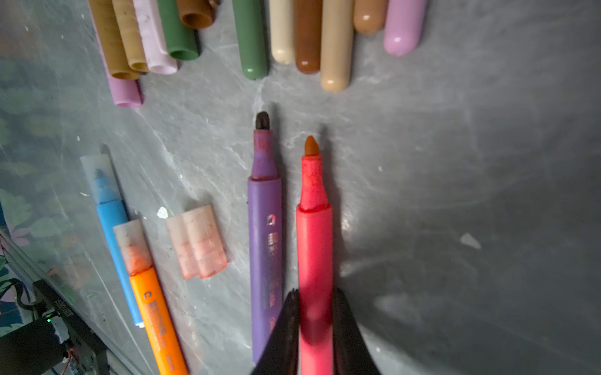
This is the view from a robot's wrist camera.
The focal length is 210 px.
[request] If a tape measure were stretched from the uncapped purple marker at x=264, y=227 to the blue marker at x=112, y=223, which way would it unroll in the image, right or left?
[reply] left
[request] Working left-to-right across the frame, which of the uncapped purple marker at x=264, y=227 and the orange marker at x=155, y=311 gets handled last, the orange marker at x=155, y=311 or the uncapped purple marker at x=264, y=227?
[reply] the uncapped purple marker
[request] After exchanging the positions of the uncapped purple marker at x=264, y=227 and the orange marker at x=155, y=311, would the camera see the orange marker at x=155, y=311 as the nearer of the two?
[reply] yes
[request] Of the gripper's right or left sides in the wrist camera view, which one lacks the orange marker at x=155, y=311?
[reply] right
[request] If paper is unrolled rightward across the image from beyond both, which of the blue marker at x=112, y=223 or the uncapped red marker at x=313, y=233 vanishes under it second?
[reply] the uncapped red marker
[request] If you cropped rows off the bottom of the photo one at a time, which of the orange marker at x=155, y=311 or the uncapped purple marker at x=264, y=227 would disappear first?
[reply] the orange marker
